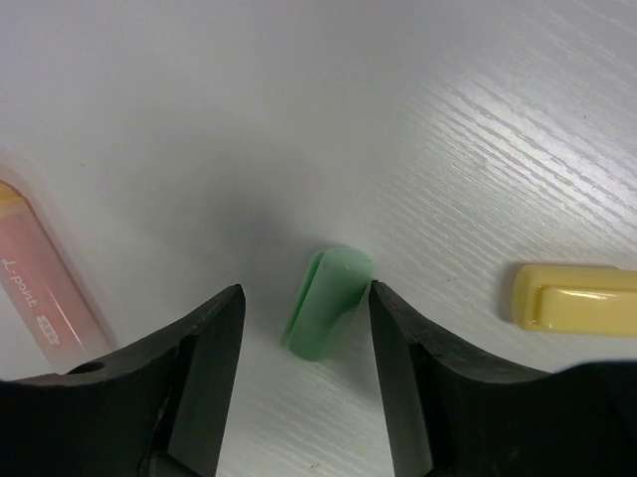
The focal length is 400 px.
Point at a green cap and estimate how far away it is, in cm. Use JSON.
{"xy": [324, 300], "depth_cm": 14.2}
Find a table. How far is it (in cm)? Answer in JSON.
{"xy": [448, 120], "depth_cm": 13.5}
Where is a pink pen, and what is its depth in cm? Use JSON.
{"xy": [44, 288], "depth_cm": 15.2}
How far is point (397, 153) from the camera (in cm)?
13.9
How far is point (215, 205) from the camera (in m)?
0.149
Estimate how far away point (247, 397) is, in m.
0.162
